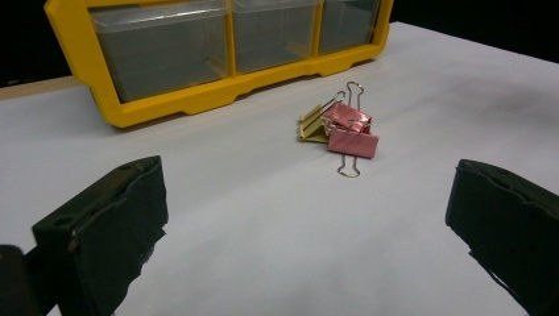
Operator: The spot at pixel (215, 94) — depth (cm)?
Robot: About 30.4 centimetres from the camera.
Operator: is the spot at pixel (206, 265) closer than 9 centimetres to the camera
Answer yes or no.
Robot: No.
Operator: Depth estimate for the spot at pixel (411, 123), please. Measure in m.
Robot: Its depth is about 0.308 metres.
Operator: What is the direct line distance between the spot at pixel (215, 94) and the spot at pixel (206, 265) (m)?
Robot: Approximately 0.190 metres.
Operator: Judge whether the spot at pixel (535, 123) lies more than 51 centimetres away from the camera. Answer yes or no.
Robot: No.
